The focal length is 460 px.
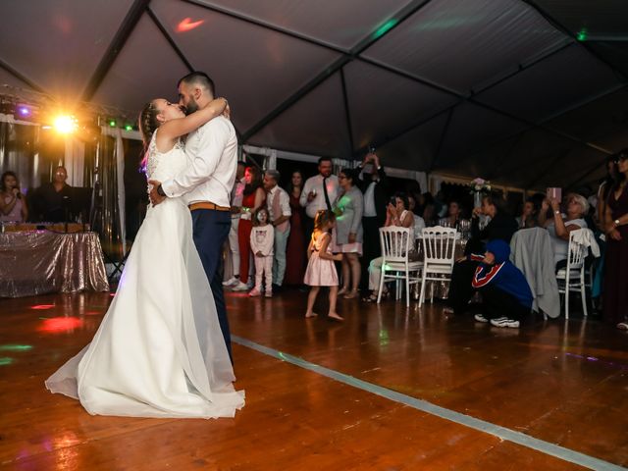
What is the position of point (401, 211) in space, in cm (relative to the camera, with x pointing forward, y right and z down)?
(561, 108, -30)

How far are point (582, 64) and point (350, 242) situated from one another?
5.68 metres

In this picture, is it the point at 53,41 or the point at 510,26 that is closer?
the point at 53,41

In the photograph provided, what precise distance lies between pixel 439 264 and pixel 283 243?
7.24 feet

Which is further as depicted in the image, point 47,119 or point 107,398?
point 47,119

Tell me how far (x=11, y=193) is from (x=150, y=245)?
4.90m

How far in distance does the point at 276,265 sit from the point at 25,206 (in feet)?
11.1

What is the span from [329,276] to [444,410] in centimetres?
233

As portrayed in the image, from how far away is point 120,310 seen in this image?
2057 millimetres

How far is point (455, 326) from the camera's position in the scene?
4.08m

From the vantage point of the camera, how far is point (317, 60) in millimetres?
6562

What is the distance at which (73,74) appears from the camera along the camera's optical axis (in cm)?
590

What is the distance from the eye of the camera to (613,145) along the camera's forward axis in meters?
12.4

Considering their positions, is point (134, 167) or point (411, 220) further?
point (134, 167)

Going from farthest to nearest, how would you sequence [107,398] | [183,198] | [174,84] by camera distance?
1. [174,84]
2. [183,198]
3. [107,398]

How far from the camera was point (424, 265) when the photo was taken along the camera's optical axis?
518 centimetres

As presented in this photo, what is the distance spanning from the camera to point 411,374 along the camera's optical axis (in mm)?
2566

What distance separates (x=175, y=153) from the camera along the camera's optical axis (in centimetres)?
222

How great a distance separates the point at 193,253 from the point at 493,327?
297 centimetres

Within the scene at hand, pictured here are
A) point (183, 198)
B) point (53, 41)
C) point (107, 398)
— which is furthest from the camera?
point (53, 41)

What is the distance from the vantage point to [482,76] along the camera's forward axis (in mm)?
7828

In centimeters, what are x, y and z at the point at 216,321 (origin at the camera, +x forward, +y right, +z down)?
(222, -48, 42)

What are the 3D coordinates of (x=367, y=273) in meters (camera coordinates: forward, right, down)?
(6.41, 0.75, 0.53)
